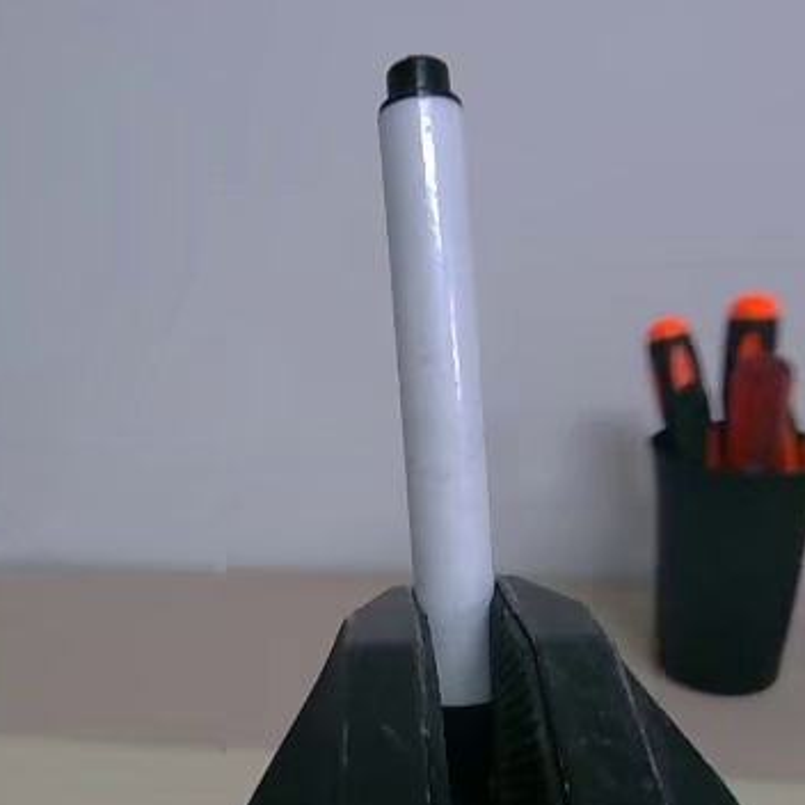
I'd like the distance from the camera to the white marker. 9.4 centimetres
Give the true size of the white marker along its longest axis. 6.4 centimetres
